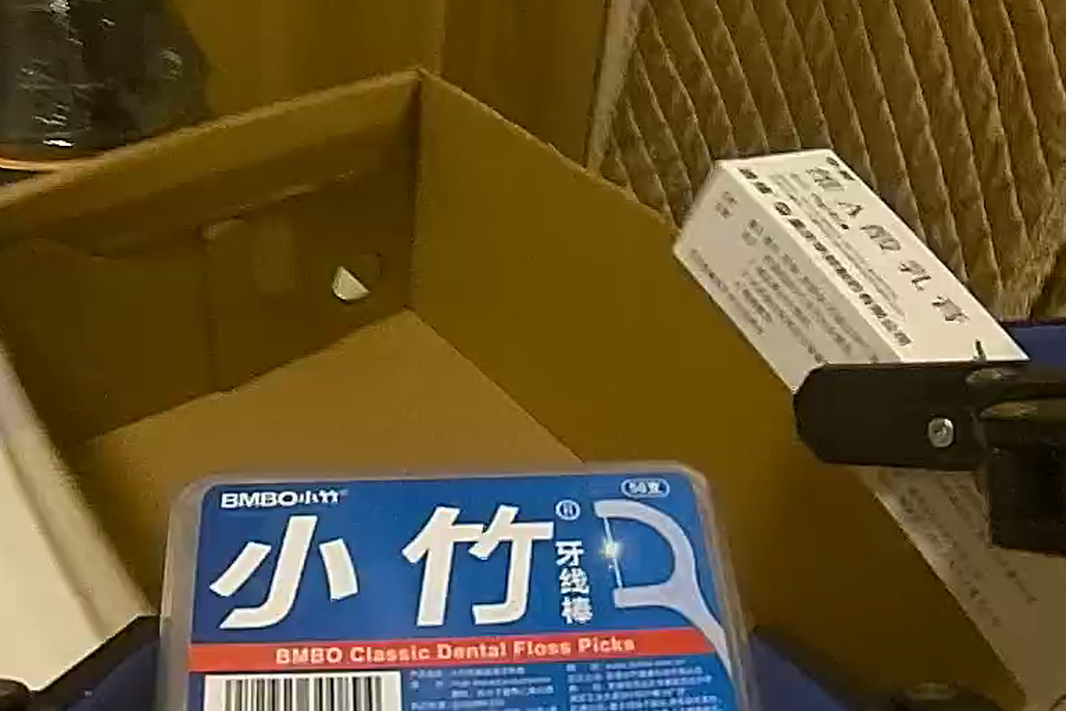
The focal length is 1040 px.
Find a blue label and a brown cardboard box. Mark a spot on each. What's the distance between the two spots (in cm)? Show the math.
Blue label: pixel (478, 628), depth ≈ 13.5 cm
Brown cardboard box: pixel (176, 333), depth ≈ 41.8 cm
Gap in the image plane ≈ 13.3 cm
Depth gap = 41.8 - 13.5 = 28.3 cm
Distance = √(gap in the image plane² + depth gap²) = √(13.3² + 28.3²) = 31.3 cm
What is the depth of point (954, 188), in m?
0.649
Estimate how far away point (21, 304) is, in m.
0.364
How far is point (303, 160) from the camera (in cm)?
40.9
